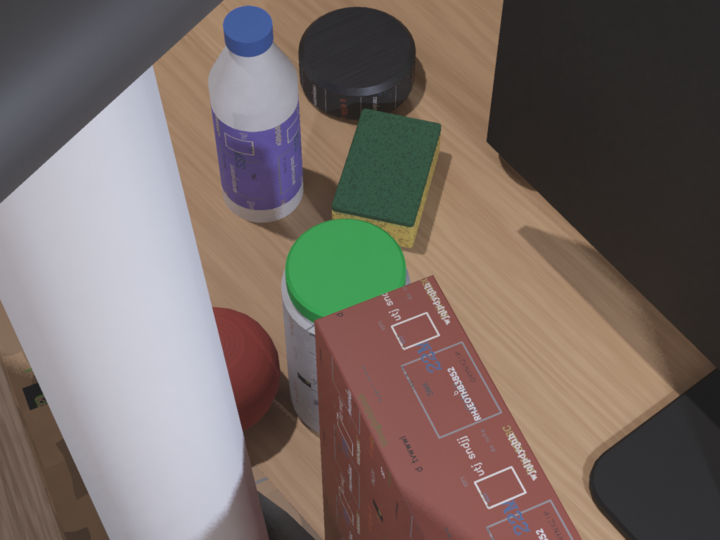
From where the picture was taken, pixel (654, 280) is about 867 mm away.
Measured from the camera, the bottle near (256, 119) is 925 mm away.
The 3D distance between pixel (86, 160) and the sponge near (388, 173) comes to 589 mm.
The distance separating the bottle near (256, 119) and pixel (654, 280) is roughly 265 mm.
